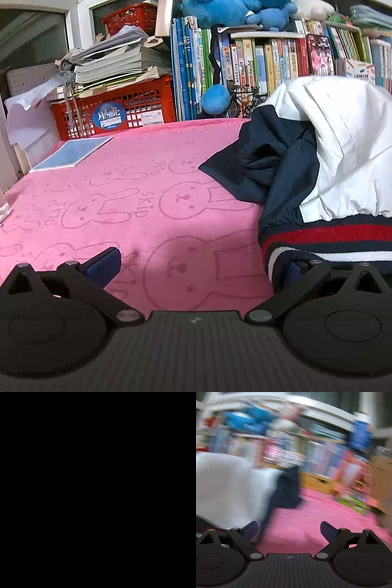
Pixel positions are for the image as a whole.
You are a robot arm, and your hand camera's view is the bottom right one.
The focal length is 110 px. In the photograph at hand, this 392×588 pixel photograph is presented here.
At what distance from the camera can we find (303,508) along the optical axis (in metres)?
0.38

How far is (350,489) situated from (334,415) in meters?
0.58

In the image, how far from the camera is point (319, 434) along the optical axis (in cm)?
63.3

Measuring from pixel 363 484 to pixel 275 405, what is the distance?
77.5 centimetres

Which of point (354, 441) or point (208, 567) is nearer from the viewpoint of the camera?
point (208, 567)

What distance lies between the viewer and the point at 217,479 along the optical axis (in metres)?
0.22

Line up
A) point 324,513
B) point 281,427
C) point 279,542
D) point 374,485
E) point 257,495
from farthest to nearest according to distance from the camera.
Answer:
point 281,427 → point 374,485 → point 324,513 → point 257,495 → point 279,542

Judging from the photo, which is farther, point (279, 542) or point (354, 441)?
point (354, 441)

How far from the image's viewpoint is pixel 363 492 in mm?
443

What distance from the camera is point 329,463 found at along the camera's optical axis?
2.120 ft

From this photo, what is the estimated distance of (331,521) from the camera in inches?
13.50

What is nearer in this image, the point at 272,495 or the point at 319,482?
the point at 272,495

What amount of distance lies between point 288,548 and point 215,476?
0.23 metres

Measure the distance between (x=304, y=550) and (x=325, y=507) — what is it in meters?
0.27

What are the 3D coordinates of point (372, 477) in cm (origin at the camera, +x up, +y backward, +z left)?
(7.5, -53.2, -44.5)

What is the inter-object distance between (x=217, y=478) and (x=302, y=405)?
2.378 ft

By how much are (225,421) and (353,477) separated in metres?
0.80

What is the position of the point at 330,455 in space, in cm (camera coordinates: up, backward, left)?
(20.5, -63.0, -21.6)

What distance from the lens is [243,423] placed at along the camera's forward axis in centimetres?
55.3

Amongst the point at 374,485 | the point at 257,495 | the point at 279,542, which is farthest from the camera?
the point at 374,485

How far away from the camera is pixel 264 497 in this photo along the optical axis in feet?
0.89

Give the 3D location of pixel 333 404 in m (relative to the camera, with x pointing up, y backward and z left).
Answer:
(0.733, -0.723, -0.343)

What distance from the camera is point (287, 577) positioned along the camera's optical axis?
3.9cm
